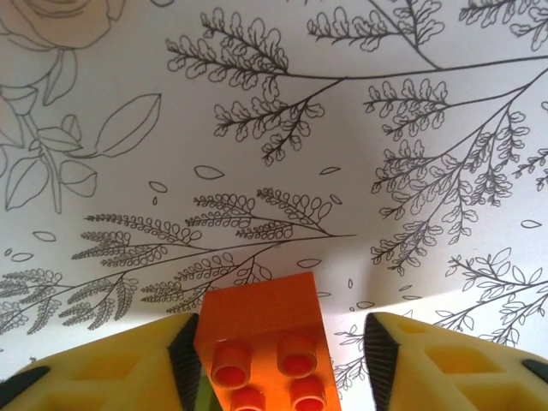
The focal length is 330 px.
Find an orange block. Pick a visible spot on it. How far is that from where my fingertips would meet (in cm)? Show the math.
Where the fingertips would meet: at (283, 328), depth ≈ 9.4 cm
Orange block: at (261, 344), depth ≈ 7.9 cm
Forward = object depth − fingertip depth = 7.9 − 9.4 = -1.5 cm
Right of the fingertips ≈ -0.5 cm
Down from the fingertips ≈ -0.1 cm
Distance = √(forward² + right² + down²) = √((-1.5)² + (-0.5)² + (-0.1)²) = 1.6 cm
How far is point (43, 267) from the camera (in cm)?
9.1
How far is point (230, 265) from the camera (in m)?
0.092
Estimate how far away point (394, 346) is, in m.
0.071
